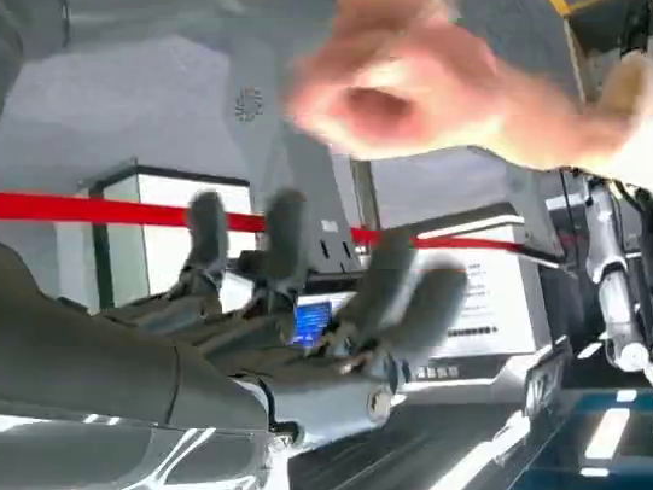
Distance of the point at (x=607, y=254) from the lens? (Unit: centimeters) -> 162.9 centimeters
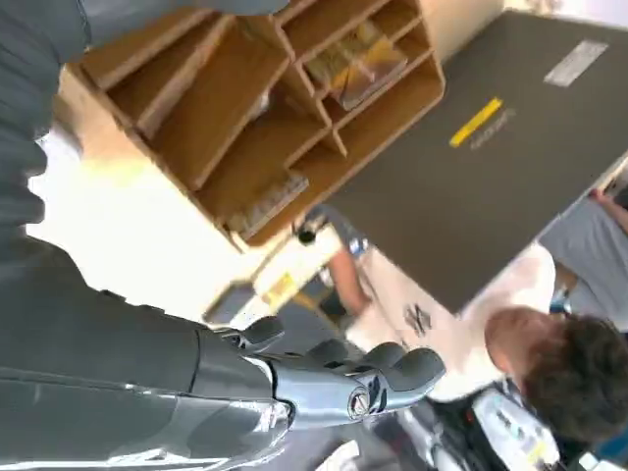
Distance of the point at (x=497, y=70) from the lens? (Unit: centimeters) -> 48.9 centimeters
